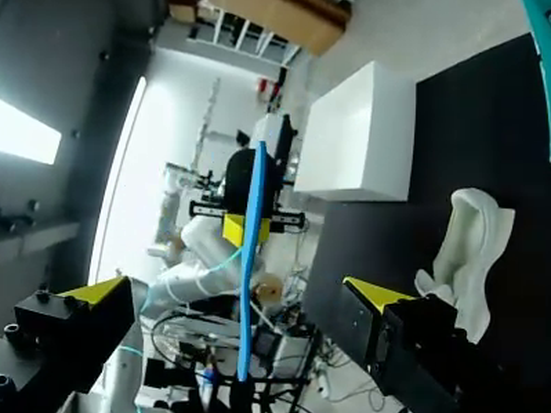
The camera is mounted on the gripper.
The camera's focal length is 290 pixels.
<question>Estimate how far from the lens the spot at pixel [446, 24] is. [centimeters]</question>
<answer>141 cm</answer>
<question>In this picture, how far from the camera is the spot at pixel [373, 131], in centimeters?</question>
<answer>59 cm</answer>
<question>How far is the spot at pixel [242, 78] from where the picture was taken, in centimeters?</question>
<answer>484 cm</answer>
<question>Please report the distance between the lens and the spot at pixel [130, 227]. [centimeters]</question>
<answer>455 cm</answer>
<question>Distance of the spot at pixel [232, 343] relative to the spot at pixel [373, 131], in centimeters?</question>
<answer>220 cm</answer>
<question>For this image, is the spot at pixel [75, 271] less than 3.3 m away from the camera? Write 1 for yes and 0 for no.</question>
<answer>0</answer>
